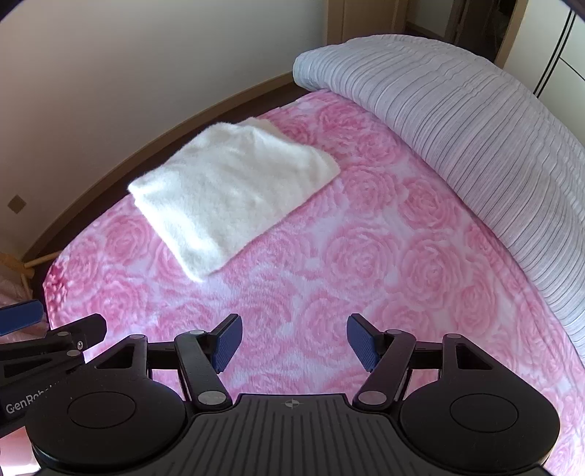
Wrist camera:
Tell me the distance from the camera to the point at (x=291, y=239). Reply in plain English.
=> The depth is 18.3 inches.
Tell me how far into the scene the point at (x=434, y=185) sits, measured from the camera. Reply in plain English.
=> I'd say 20.2 inches.
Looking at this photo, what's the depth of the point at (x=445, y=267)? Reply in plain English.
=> 17.5 inches.
